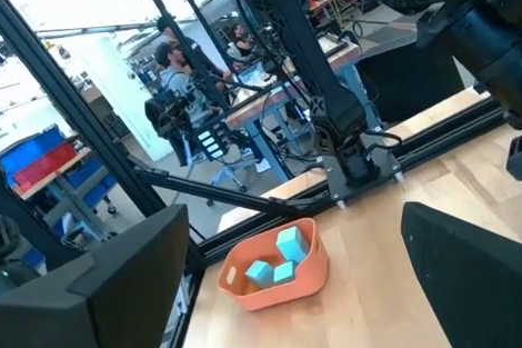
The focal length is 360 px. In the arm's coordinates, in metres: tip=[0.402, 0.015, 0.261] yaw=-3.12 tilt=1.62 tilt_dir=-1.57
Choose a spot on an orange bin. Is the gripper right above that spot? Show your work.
Orange bin: at (267, 292)
Spot straight below the gripper: below the image
Gap right in the image: about -0.149 m
Gap up in the image: about 0.303 m
Image right, in the arm's axes = (cos(yaw), sin(yaw)) = (cos(-3.12), sin(-3.12)) = (-1.000, -0.022)
Image up, in the arm's axes = (-sin(yaw), cos(yaw)) = (0.022, -1.000)
Move = gap right * image right + gap up * image up = -0.149 * (-1.000, -0.022) + 0.303 * (0.022, -1.000) = (0.156, -0.300) m
Goal = tip + move = (0.402, 0.015) + (0.156, -0.300) = (0.558, -0.285) m
Length of the move = sqrt(0.156^2 + (-0.300)^2) = 0.338 m
Lined up (within 0.02 m)? 0.338 >= 0.02, so no
